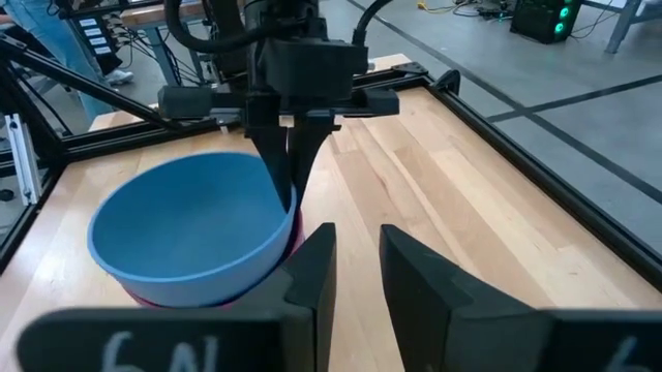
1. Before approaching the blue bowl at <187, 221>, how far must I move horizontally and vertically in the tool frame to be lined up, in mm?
145 mm left, 87 mm down
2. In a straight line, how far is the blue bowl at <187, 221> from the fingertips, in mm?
253 mm
